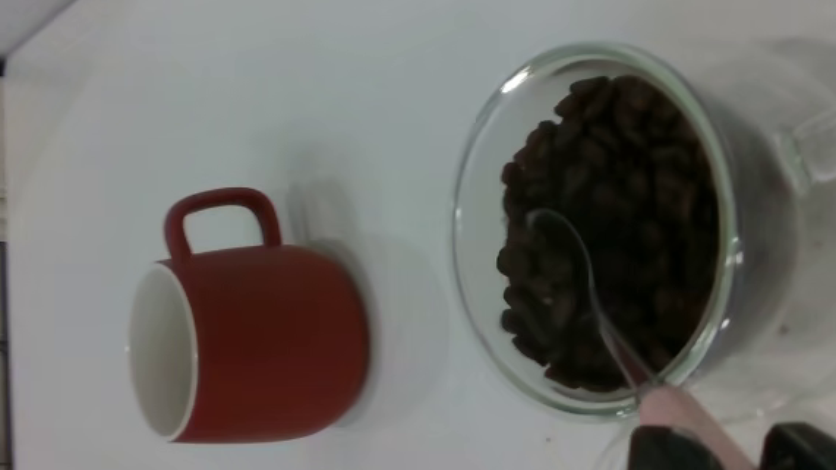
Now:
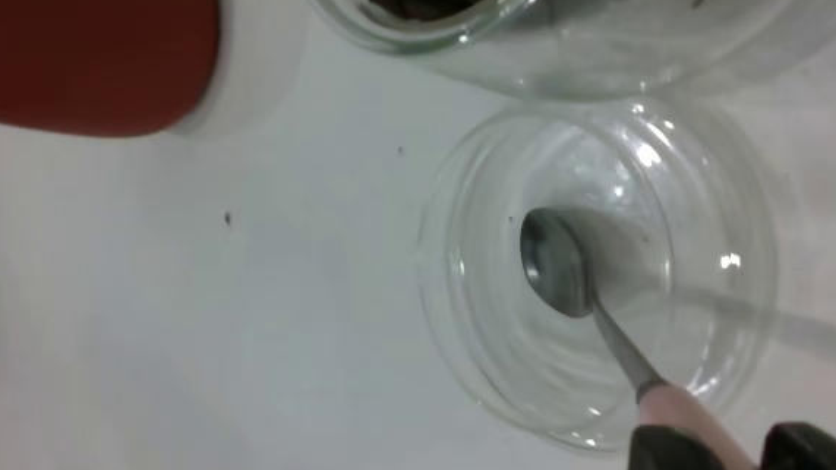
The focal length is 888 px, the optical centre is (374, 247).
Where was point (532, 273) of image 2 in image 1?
out of view
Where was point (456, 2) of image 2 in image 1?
[611, 377]
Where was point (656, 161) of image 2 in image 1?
hidden
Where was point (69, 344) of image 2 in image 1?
out of view
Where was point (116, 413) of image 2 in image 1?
out of view
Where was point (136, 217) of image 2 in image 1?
out of view
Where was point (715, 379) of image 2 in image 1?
out of view
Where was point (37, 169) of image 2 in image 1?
[198, 459]
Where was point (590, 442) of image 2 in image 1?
out of view
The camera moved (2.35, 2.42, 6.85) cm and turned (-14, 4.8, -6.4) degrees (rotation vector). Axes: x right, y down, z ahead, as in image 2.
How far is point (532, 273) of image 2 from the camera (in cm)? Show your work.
In image 1: out of view, so can't triangulate
Depth ≈ 22.5 cm
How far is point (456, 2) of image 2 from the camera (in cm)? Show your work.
In image 1: (611, 377)
Lens distortion: small
Corrected for the turn = (611, 377) rotated by (14, -4.8, 6.4) degrees = (528, 180)
Shift in y = 180 − 2 = 178 px
Pixels from centre = 180 − 247 = -67 px
Depth = (focal length × move down − pixels from centre × move ahead) ÷ shift = (888 × 2.42 − (-67) × 6.85) ÷ 178 = (2148.96 − (-458.95)) ÷ 178 = 2607.91 ÷ 178 = 14.7 cm
